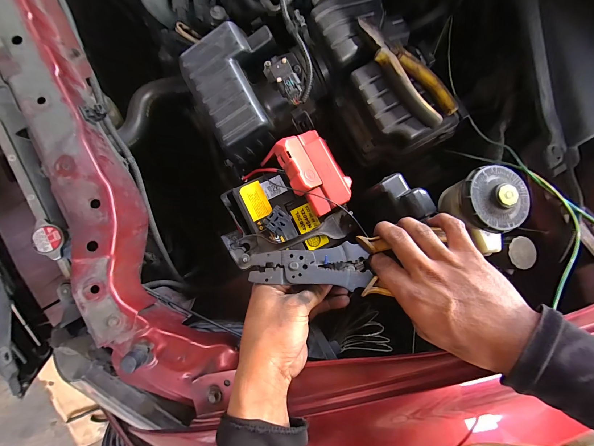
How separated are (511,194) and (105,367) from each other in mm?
491

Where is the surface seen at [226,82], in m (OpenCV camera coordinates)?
(-0.097, -0.192, 0.366)

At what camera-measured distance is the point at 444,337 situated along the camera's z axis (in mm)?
223

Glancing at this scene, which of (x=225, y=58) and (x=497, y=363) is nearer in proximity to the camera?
(x=497, y=363)

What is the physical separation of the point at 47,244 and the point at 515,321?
55.6cm

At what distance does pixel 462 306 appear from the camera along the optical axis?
0.717 ft

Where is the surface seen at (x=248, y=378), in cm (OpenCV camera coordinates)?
(-4.1, 13.3, 22.8)

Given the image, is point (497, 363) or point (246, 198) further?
point (246, 198)

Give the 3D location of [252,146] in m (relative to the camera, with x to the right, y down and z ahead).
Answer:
(-0.068, -0.117, 0.409)

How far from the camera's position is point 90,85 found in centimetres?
39.0

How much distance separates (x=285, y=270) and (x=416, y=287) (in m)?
0.129

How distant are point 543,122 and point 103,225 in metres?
0.562

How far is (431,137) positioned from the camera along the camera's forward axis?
36.4cm

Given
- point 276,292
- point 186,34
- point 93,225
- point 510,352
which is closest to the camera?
point 510,352

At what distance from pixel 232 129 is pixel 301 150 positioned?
10.1 cm

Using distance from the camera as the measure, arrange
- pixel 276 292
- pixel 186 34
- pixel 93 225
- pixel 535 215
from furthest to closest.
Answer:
1. pixel 186 34
2. pixel 535 215
3. pixel 93 225
4. pixel 276 292

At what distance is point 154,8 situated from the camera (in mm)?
441

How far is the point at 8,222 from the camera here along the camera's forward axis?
562 mm

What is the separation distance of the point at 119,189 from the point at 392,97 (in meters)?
0.362

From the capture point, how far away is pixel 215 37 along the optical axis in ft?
1.210

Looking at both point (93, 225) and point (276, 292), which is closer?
point (276, 292)

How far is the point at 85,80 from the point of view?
386 mm

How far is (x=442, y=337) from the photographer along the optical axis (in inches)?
8.84
